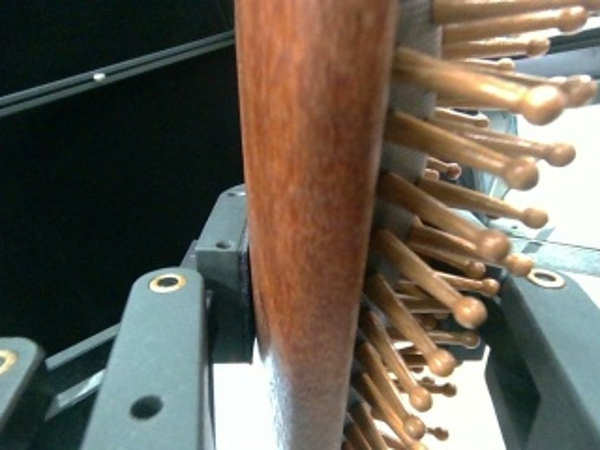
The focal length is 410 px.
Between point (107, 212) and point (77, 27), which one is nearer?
point (77, 27)

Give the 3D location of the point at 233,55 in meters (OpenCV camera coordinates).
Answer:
(-0.209, -0.533, 1.278)

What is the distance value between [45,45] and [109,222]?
0.46m

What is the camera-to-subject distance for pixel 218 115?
128.2cm

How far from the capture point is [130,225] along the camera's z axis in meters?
1.19

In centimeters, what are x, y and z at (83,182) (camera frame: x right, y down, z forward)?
(-57.9, -11.3, 109.0)

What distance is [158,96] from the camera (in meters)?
1.15

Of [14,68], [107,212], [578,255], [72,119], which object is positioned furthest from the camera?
[578,255]

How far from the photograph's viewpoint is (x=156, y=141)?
117.7 cm

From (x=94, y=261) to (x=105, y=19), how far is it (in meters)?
0.65

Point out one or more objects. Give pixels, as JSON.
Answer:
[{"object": "wooden bristles", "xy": [471, 141]}]

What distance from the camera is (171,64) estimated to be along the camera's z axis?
1152mm

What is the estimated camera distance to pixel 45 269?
3.573ft

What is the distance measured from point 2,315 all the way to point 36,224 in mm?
256

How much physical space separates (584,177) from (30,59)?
230.3cm

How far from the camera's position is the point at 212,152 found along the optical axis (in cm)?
129.3

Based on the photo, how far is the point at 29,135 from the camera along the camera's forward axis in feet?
3.25

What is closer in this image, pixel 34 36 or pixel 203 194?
pixel 34 36
